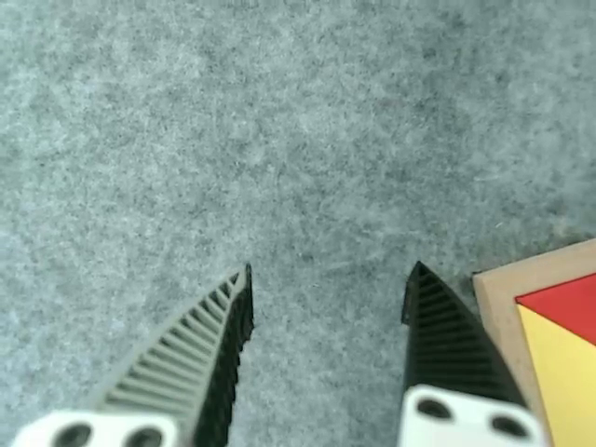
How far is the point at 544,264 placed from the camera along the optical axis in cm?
15.0

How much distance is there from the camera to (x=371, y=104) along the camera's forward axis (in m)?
0.15

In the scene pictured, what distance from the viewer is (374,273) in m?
0.15

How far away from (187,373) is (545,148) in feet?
0.48

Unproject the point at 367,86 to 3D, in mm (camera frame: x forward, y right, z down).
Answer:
(153, 26, -50)

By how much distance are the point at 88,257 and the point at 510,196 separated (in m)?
0.15

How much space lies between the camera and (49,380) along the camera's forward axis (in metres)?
0.15

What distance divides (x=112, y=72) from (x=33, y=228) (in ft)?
0.20

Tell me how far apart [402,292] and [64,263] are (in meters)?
0.12

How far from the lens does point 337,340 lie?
0.505ft

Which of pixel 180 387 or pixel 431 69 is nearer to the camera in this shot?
pixel 180 387

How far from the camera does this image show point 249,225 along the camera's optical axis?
151 millimetres

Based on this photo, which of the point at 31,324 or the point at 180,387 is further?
the point at 31,324

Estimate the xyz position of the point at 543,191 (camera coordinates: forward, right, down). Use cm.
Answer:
(15.7, 9.2, -1.2)

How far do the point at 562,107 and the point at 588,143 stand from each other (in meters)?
0.02

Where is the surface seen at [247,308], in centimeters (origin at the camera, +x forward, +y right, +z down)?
(11.4, -1.3, 2.3)

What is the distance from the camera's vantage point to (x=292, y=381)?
15.4 centimetres

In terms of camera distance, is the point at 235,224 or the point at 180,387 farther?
the point at 235,224

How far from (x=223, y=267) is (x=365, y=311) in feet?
0.18

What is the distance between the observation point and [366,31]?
0.15m

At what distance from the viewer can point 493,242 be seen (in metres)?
0.16
